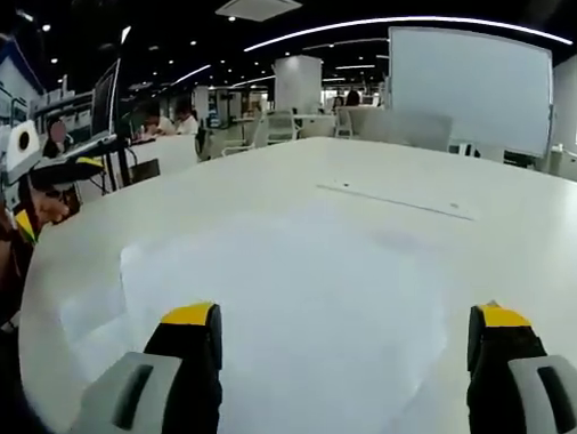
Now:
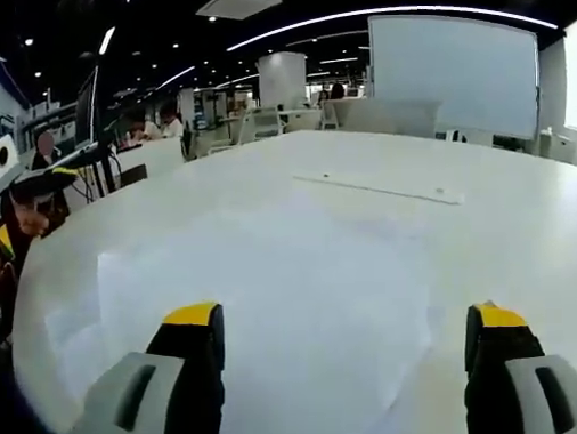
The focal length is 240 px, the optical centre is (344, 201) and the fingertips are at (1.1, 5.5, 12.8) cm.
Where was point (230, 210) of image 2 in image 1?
[244, 213]
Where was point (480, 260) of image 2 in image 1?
[490, 272]
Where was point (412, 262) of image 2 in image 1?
[428, 271]
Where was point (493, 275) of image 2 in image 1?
[501, 286]
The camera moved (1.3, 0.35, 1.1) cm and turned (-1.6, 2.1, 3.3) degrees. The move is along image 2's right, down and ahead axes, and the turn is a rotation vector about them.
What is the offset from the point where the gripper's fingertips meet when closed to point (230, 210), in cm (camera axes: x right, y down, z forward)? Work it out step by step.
Match in image 1: (244, 213)
Lens distortion: small
Corrected for the turn = (244, 213) rotated by (1.6, -2.1, -3.3) degrees = (234, 213)
Shift in x = 234 - 230 = 4 px, too small to triangulate
Depth by eye ≈ 31.1 cm
Right of the camera ≈ -16.0 cm
Down from the camera ≈ 1.3 cm
Offset = (right, down, depth) - fingertips = (-16.0, 1.3, 31.1) - (1.1, 5.5, 12.8) = (-17.1, -4.2, 18.3) cm
Would the fingertips close on that exact spot? no
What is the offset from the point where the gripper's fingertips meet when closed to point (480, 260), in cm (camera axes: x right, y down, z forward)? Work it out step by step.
Match in image 1: (490, 272)
Lens distortion: too large to triangulate
Depth by eye ≈ 19.7 cm
Right of the camera ≈ 12.9 cm
Down from the camera ≈ 5.7 cm
Offset = (right, down, depth) - fingertips = (12.9, 5.7, 19.7) - (1.1, 5.5, 12.8) = (11.8, 0.2, 6.9) cm
Would the fingertips close on that exact spot? no
